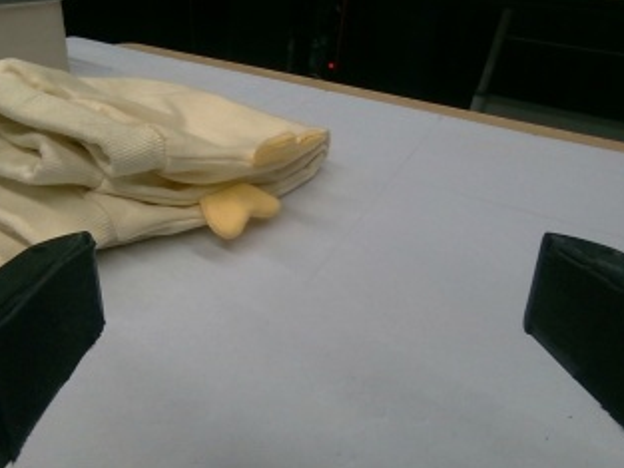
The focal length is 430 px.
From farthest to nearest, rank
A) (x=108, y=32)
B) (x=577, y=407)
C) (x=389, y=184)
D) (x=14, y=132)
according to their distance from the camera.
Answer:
(x=108, y=32), (x=389, y=184), (x=14, y=132), (x=577, y=407)

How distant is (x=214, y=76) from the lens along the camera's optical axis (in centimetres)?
47.2

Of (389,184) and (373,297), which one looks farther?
(389,184)

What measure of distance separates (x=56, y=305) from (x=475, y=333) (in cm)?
16.5

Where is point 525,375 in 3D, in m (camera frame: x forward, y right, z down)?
(0.172, 0.081, 0.054)

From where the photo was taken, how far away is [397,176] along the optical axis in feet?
1.000

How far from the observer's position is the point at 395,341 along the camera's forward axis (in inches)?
7.02

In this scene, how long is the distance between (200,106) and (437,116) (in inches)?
9.52

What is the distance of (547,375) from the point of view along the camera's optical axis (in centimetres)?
17.3

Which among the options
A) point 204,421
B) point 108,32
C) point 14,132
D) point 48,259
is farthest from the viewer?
point 108,32

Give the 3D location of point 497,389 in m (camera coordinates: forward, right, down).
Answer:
(0.165, 0.068, 0.057)

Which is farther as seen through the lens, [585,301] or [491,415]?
[491,415]

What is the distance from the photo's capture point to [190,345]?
16.5 cm

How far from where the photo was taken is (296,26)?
1.759 meters

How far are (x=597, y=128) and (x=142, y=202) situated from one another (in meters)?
1.594

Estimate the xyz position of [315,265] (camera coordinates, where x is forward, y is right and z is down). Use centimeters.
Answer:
(21.4, 0.1, 1.6)

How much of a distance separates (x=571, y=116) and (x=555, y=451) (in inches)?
63.47

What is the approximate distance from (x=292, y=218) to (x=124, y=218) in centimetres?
9.3

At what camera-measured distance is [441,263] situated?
226mm

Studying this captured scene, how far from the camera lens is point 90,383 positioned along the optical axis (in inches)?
5.72

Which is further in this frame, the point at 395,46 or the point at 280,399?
the point at 395,46

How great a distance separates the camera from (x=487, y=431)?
0.150 meters

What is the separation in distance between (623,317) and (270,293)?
0.140 m
